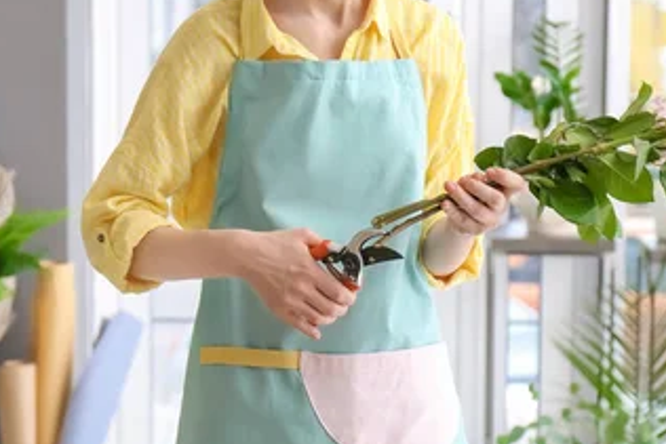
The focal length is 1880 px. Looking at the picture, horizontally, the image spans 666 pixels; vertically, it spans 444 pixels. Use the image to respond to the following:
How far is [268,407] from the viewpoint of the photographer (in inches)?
90.5

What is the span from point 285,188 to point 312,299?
0.76 feet

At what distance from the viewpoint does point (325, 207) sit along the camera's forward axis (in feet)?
7.55

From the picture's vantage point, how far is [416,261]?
234 cm

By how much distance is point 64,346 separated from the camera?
4470 mm

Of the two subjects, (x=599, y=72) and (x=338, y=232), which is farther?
(x=599, y=72)

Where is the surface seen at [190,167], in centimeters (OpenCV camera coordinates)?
(-17, -7, 231)

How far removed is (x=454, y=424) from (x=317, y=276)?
1.30 ft

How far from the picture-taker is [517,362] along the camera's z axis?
516 centimetres

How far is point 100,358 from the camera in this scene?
4.46 m

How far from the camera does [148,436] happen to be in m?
5.15

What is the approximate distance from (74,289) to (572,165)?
2.75 metres

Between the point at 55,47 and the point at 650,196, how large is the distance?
282 cm

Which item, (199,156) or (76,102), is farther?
(76,102)

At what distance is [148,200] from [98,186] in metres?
0.06

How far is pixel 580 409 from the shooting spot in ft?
16.4

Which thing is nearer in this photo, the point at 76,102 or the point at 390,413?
the point at 390,413

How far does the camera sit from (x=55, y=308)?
4419 mm

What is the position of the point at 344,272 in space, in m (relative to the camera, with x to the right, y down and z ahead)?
(0.01, 0.06, 2.10)

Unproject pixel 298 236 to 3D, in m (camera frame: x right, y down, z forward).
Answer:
(-0.04, 0.02, 2.12)

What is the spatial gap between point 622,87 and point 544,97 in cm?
45
